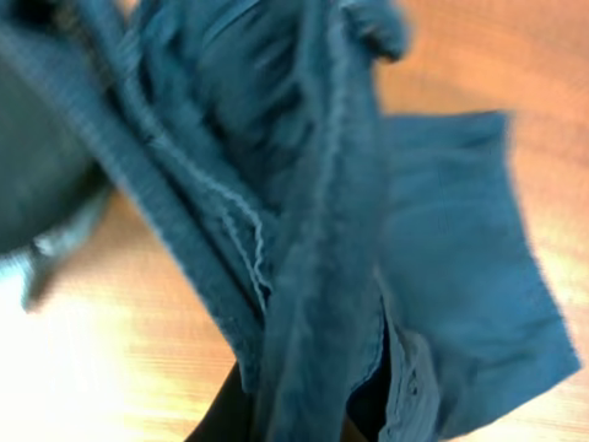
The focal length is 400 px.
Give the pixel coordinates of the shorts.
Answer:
(318, 221)

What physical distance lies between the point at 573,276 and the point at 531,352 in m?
0.097

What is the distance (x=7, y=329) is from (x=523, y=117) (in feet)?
1.701

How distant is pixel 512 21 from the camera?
445mm

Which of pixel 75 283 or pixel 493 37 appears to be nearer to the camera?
pixel 75 283

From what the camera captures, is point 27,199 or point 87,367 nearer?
point 27,199

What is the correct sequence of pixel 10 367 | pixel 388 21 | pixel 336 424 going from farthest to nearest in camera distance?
pixel 388 21 → pixel 10 367 → pixel 336 424

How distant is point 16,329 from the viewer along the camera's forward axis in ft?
0.934

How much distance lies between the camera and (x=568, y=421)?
40.5 cm

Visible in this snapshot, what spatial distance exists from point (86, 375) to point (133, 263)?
0.294 ft

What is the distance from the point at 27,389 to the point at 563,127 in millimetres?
569

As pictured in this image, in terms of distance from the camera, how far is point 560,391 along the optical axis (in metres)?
0.407

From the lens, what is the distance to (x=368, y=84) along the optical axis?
1.239 ft

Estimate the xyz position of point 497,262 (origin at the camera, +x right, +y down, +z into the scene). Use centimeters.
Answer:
(20.4, 4.1, 40.6)

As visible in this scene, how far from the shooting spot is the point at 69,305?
11.66 inches

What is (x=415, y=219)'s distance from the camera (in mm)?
386

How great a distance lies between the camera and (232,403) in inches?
2.56

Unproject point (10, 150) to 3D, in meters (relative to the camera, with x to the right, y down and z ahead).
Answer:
(-0.135, -0.034, 0.184)
